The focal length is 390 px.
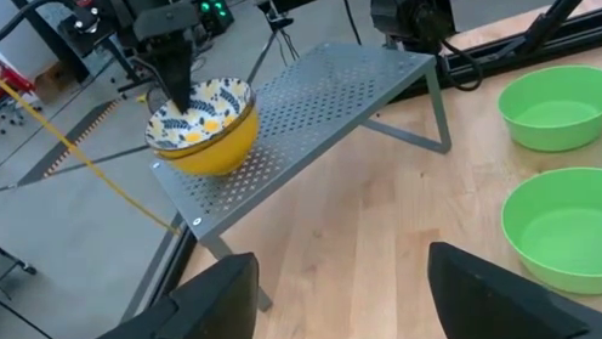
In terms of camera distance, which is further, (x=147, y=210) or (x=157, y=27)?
(x=147, y=210)

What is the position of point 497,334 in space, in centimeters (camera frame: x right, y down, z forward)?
(3.7, 3.1, 7.3)

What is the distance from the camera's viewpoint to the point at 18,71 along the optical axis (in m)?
4.448

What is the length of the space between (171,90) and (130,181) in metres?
2.591

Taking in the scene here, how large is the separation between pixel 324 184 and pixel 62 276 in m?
2.256

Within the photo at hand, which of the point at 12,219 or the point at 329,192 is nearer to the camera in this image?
the point at 329,192

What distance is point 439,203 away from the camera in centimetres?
45.4

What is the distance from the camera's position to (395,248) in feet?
1.415

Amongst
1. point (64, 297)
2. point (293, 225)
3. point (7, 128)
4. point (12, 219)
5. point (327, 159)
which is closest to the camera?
point (293, 225)

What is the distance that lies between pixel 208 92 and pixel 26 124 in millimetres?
5451

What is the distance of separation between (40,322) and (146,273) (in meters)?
0.630

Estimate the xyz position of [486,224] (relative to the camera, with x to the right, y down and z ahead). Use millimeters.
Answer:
(194, 57, 407)

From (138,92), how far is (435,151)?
4.010m

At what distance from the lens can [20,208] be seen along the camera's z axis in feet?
10.535

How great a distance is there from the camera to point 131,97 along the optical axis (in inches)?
162.38

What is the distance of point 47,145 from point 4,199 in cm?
91.4

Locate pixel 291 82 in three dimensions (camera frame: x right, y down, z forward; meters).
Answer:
(-0.012, -0.117, 0.536)

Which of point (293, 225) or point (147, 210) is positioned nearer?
point (293, 225)

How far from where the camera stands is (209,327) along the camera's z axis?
0.221ft

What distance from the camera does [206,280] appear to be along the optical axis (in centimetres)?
8.2

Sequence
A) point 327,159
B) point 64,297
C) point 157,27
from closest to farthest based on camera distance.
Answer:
point 157,27 < point 327,159 < point 64,297

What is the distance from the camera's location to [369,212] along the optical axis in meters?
0.489

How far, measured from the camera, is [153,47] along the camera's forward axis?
0.389 meters
